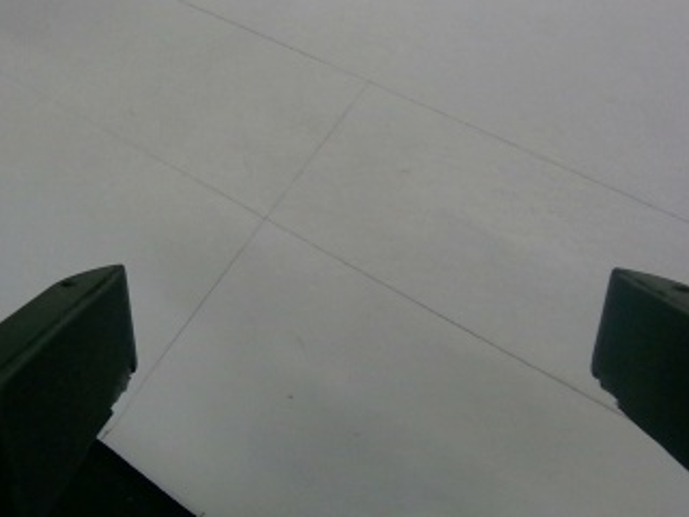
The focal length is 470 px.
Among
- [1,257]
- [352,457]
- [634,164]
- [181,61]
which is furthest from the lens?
[181,61]

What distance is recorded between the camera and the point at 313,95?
0.235 m

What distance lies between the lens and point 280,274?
0.197m

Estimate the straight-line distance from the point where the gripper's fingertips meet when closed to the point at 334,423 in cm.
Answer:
8.3

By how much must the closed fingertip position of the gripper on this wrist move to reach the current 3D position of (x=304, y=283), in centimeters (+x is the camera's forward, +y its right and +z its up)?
(8.3, -1.9, -0.4)

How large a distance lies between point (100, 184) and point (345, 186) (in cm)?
11.5

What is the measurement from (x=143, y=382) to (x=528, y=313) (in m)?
0.155

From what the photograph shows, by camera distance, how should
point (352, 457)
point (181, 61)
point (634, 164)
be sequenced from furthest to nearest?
point (181, 61), point (634, 164), point (352, 457)

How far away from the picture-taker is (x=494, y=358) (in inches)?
7.29

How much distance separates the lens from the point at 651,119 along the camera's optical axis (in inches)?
9.14

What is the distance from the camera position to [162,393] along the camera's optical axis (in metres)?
0.177

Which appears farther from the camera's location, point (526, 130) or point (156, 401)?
point (526, 130)

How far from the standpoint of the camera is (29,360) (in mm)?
58

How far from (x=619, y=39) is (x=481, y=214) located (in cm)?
13.4

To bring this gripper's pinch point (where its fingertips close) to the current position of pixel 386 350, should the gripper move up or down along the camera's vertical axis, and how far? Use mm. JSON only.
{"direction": "down", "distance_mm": 30}

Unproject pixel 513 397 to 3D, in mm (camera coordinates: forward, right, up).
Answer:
(180, 63, -52)

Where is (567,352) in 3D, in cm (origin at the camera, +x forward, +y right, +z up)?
(18.7, 8.7, -3.6)

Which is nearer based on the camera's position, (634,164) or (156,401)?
(156,401)

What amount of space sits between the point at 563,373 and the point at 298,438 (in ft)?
0.340

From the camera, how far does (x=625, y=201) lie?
0.214 meters

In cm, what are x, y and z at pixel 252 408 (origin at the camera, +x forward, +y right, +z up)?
(17.6, -3.5, -5.7)

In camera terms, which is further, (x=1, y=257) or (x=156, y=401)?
(x=1, y=257)

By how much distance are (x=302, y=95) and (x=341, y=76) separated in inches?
0.92

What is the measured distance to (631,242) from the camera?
206 mm

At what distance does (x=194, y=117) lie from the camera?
22.9 cm

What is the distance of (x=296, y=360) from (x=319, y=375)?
0.43 inches

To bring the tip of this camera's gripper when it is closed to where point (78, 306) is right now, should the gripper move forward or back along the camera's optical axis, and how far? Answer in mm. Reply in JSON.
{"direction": "back", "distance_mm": 42}
